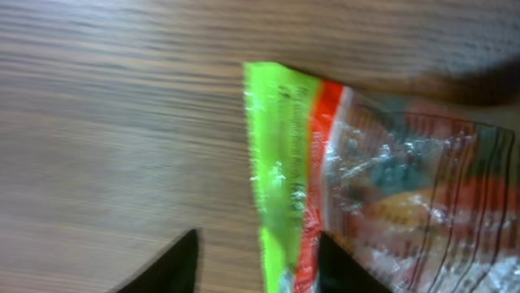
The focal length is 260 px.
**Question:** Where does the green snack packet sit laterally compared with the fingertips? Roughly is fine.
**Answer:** 8 mm to the right

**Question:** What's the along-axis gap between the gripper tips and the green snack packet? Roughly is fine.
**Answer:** 16 mm

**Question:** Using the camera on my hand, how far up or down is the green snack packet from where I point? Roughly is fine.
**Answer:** 51 mm up

